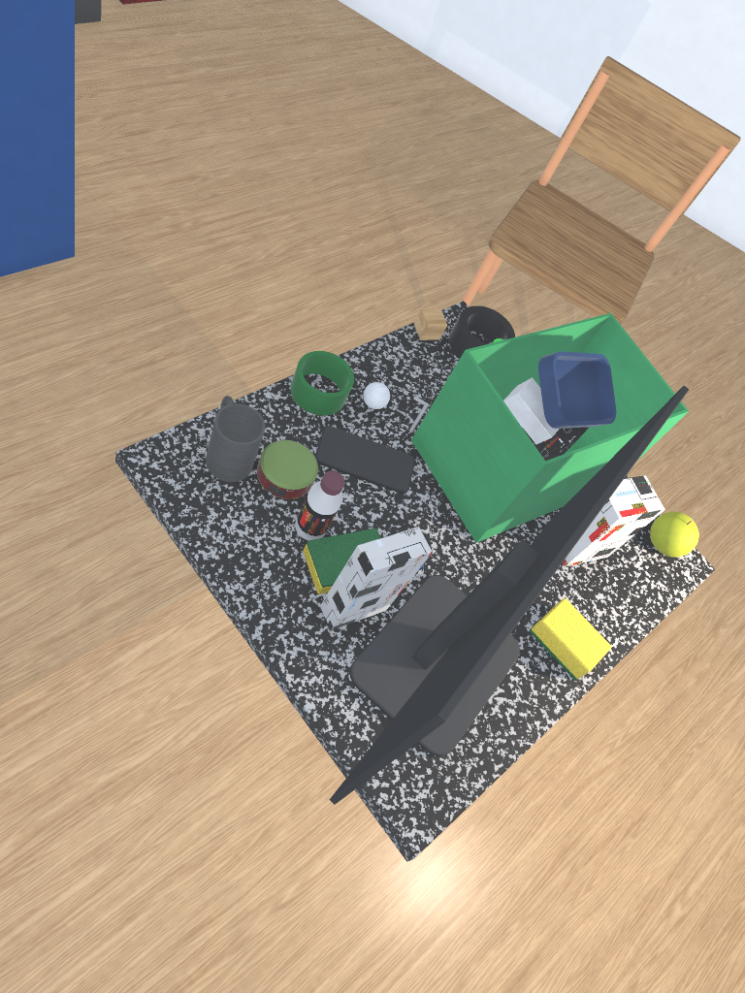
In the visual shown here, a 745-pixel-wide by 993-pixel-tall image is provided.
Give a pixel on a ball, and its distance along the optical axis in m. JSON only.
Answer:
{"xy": [376, 396], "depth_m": 1.251}

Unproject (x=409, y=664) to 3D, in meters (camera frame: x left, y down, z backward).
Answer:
(-0.050, 0.225, -1.057)

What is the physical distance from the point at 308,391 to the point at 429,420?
19.0 centimetres

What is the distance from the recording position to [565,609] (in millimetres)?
1144

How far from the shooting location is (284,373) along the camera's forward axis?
2316 millimetres

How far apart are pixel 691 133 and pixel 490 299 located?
835mm

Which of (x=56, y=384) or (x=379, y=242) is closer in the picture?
(x=56, y=384)

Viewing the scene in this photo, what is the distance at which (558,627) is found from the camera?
3.686 ft

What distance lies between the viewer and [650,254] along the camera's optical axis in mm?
2394

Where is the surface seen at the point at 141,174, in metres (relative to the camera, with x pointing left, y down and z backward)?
(0.751, -1.047, -2.568)

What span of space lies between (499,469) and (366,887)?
1035 mm

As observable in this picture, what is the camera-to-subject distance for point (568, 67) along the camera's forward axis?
10.811 ft

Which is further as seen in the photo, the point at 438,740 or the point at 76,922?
the point at 76,922

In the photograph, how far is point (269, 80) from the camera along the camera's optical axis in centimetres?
305.5

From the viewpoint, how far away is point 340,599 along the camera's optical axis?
1.01 m

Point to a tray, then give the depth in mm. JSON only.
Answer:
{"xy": [576, 390], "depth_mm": 1198}

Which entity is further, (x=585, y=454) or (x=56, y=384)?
(x=56, y=384)

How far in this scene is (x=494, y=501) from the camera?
3.746 feet

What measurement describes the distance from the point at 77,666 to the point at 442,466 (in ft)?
3.23
